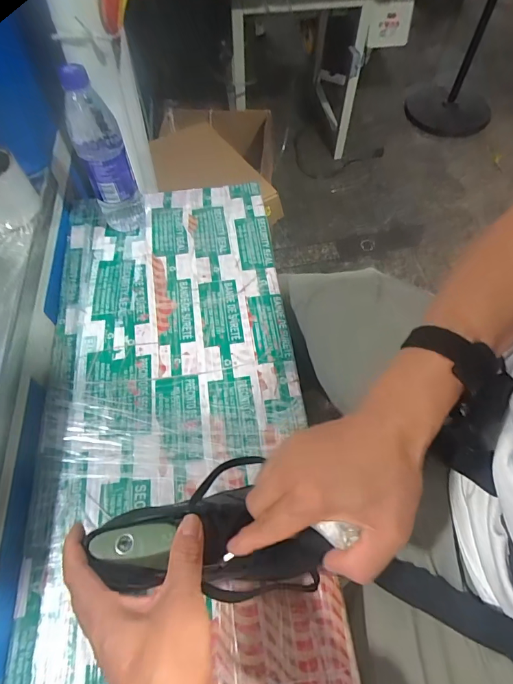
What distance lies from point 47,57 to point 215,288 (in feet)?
1.227

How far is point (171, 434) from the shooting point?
0.470 metres

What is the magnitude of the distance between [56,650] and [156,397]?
0.846 ft

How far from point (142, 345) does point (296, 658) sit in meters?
0.383

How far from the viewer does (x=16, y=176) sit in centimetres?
51.5

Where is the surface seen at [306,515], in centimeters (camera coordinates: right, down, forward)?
(3.5, 12.3, 28.0)

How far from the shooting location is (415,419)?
29.0 cm

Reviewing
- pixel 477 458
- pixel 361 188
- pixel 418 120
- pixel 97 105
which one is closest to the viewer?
pixel 477 458

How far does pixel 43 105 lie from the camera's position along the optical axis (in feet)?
1.939

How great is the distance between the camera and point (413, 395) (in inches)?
11.71

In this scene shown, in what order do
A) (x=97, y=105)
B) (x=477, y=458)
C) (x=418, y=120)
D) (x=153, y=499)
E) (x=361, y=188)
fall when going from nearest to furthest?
(x=477, y=458) → (x=153, y=499) → (x=97, y=105) → (x=361, y=188) → (x=418, y=120)

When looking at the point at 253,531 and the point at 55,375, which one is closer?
the point at 253,531

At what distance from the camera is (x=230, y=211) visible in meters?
0.664

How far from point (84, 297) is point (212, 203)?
26.2cm

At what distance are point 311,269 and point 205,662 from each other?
1391 mm

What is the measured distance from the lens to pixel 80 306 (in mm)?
568

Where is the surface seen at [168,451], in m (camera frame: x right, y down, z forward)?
(-0.102, 0.127, 0.461)

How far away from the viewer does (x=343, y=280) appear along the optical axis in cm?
57.5

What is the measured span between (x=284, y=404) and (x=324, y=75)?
7.828ft

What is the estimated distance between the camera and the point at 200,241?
2.060 feet

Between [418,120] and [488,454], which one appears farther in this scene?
[418,120]

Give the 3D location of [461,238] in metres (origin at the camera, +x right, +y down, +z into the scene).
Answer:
(0.784, -0.398, 1.518)

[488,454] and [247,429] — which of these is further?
[247,429]
